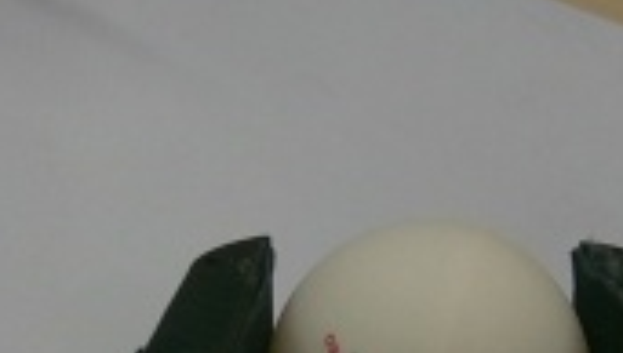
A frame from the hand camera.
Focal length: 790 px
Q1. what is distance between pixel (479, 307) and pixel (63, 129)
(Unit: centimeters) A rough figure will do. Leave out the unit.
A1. 25

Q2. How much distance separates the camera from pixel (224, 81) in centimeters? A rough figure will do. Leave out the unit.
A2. 33

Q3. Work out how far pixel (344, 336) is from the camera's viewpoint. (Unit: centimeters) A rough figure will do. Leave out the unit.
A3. 8

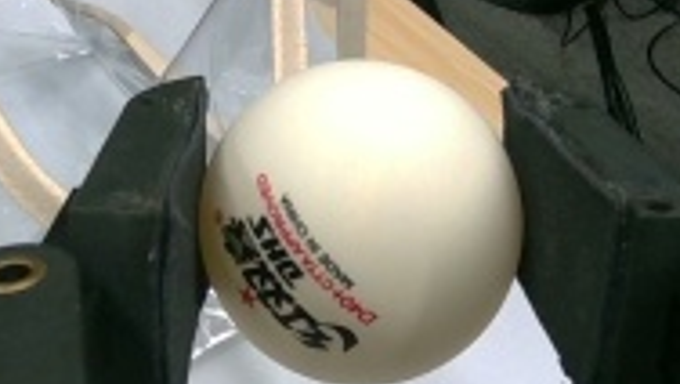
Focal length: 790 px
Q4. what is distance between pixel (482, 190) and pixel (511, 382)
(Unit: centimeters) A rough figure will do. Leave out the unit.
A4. 28

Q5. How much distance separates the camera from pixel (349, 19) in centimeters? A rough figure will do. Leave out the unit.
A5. 27

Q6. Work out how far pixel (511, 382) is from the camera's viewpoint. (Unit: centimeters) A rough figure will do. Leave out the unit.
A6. 35

